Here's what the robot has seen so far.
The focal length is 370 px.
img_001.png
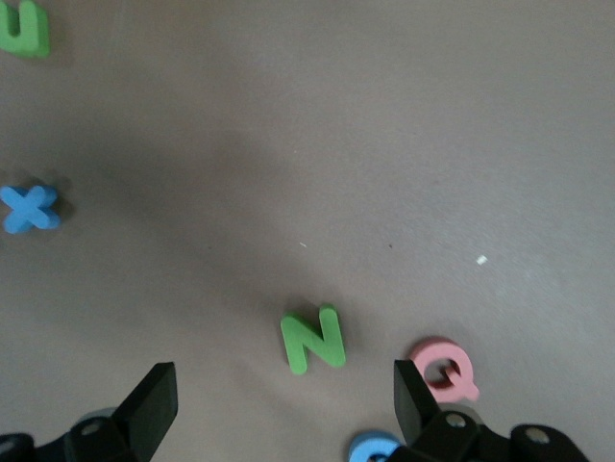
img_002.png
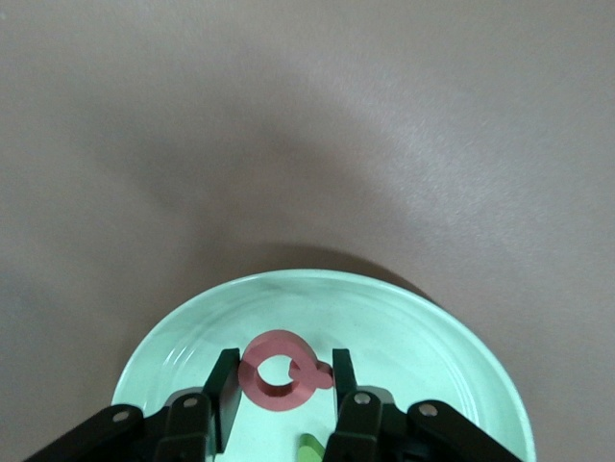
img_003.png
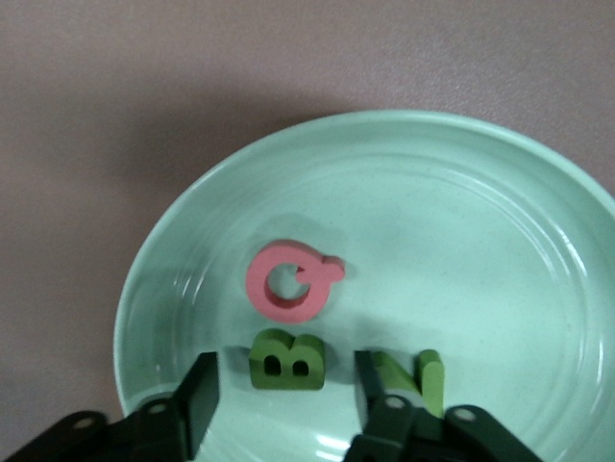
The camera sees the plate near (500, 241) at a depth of 139 millimeters.
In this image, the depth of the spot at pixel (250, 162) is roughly 118 millimeters.
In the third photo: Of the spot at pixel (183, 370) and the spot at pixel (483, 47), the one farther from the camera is the spot at pixel (183, 370).
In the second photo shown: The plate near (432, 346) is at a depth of 174 millimeters.
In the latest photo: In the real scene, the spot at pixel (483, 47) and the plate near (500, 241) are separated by 68 millimeters, point to point.
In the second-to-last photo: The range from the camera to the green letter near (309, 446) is 187 millimeters.
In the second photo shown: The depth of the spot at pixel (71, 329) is 196 millimeters.
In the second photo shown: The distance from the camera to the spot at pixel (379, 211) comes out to 170 millimeters.
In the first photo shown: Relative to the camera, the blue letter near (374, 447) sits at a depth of 196 millimeters.
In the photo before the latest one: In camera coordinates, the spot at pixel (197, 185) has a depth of 176 millimeters.
